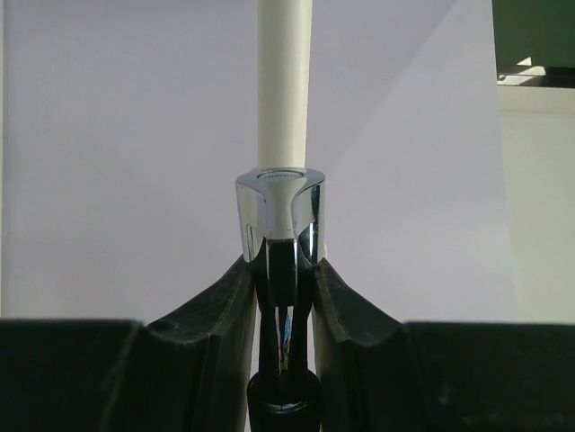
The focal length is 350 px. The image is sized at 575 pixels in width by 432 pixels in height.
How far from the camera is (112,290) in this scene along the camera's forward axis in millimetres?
562

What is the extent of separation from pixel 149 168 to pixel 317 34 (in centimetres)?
39.2

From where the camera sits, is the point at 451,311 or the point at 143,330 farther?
the point at 451,311

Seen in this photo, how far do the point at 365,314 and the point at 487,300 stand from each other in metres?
0.703

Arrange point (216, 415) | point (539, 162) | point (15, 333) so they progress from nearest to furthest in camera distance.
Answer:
point (15, 333) → point (216, 415) → point (539, 162)

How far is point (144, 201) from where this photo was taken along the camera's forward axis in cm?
58.1

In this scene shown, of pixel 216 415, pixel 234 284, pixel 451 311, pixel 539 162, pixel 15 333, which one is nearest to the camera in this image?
pixel 15 333

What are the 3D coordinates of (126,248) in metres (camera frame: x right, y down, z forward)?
(-0.265, 0.054, 0.570)

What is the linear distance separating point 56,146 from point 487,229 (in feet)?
2.559

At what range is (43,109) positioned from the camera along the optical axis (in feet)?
1.841

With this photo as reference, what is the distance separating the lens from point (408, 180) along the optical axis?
0.658m

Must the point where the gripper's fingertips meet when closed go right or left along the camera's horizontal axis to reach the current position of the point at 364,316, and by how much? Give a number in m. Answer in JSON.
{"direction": "right", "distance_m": 0.020}

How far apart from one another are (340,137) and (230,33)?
27.0 cm

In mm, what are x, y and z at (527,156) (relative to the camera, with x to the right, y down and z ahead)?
(566, -140, 824)

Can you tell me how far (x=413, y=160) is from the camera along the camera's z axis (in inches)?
26.12

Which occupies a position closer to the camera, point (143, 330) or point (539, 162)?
point (143, 330)

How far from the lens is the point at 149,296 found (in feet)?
1.874

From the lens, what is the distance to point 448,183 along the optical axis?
0.671 meters

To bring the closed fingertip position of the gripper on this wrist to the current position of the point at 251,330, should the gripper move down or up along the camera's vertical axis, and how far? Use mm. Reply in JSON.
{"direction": "down", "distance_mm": 23}

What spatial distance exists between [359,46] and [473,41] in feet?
0.786

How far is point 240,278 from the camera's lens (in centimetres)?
10.8

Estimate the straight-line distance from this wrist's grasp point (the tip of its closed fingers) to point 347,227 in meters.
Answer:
0.496

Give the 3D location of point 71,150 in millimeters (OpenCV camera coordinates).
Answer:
(-352, -105, 565)

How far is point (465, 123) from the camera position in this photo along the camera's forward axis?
685 millimetres

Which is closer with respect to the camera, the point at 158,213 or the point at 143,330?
the point at 143,330

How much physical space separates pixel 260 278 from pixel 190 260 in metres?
0.498

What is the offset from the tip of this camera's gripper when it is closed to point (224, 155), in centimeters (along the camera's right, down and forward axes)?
(-10.9, -12.2, 46.0)
